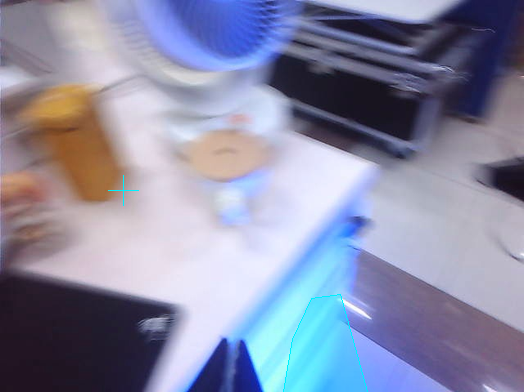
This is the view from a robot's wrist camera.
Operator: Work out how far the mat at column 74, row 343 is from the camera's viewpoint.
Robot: Approx. 35.5 cm
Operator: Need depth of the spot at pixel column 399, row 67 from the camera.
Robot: Approx. 151.1 cm
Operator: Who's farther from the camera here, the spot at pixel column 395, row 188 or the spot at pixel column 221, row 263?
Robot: The spot at pixel column 395, row 188
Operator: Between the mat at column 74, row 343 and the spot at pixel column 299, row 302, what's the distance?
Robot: Approx. 26.7 cm
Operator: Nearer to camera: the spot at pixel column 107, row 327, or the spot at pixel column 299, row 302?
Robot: The spot at pixel column 107, row 327
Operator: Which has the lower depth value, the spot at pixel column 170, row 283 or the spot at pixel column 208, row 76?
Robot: The spot at pixel column 170, row 283
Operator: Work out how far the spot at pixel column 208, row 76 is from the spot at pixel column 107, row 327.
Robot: Approx. 36.0 cm
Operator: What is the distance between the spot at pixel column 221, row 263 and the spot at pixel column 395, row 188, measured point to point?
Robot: Approx. 136.0 cm
